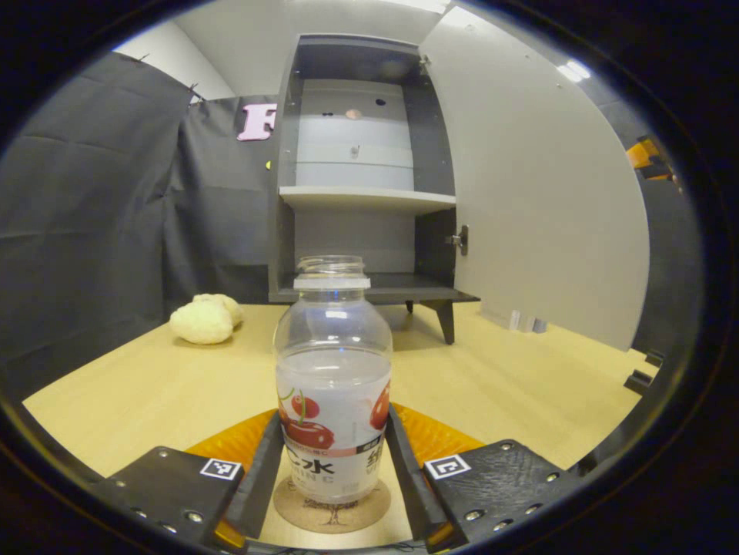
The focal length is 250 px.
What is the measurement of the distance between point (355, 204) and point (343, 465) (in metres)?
0.502

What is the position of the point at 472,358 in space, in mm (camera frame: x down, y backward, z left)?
(177, -434, -209)

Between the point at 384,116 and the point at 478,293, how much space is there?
29.35 inches

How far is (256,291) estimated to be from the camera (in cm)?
101.1

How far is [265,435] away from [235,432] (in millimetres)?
16

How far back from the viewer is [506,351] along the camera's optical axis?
451mm

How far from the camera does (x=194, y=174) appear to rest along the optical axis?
901 mm

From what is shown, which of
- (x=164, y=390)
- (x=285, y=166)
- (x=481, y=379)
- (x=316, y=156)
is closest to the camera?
(x=164, y=390)

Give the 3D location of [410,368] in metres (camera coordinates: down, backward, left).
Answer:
(0.178, -0.403, -0.077)

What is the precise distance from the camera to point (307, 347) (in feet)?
0.356

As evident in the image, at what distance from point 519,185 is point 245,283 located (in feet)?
3.480

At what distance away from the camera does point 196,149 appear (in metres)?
0.902

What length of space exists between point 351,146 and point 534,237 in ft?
2.141

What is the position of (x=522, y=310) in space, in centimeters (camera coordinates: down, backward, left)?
(5.0, -29.6, -21.7)

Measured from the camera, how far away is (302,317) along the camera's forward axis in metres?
0.115

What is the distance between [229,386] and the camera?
30.0cm

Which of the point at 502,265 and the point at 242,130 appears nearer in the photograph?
the point at 502,265

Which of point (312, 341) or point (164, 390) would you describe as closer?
point (312, 341)

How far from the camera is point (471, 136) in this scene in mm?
378

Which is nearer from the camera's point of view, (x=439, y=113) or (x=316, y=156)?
(x=439, y=113)

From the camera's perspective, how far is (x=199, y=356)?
376 mm

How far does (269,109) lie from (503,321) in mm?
1666

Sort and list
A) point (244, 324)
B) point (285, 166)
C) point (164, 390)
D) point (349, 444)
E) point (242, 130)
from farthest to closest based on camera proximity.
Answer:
1. point (242, 130)
2. point (244, 324)
3. point (285, 166)
4. point (164, 390)
5. point (349, 444)
